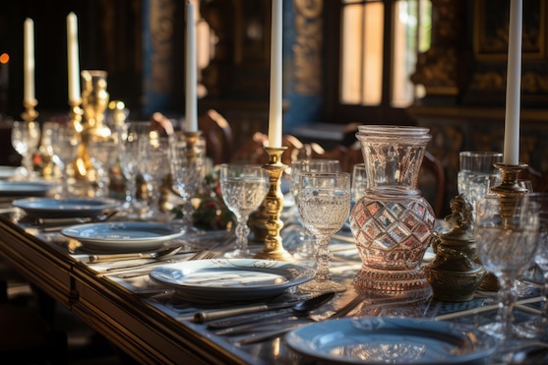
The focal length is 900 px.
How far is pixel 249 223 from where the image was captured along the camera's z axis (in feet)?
7.30

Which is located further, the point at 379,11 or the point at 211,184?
the point at 379,11

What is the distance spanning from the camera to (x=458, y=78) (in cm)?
410

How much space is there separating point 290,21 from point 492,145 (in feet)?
6.60

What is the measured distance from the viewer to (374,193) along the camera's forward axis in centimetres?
166

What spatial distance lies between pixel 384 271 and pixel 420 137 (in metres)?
0.26

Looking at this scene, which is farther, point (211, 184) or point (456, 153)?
point (456, 153)

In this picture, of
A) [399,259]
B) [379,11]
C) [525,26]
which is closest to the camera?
[399,259]

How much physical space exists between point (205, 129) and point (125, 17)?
3.63 m

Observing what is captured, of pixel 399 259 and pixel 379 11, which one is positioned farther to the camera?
pixel 379 11

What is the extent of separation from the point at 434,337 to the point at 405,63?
4.00 metres

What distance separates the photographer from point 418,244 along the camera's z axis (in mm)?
1649

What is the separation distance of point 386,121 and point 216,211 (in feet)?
9.95

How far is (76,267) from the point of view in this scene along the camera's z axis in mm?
1874

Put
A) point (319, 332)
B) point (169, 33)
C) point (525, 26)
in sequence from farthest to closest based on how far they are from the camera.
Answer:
point (169, 33) > point (525, 26) > point (319, 332)

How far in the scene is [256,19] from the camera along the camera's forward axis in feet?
19.8

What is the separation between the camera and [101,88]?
333 cm

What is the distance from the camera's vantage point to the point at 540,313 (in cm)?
149

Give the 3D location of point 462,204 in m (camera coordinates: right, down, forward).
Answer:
(0.34, 0.04, 1.63)

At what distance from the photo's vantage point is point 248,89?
20.0 feet

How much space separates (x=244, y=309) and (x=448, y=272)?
14.5 inches

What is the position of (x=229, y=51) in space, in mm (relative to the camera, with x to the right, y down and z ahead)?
(-311, -921, 6288)

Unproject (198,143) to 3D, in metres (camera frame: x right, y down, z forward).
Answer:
(-0.20, -0.10, 2.37)
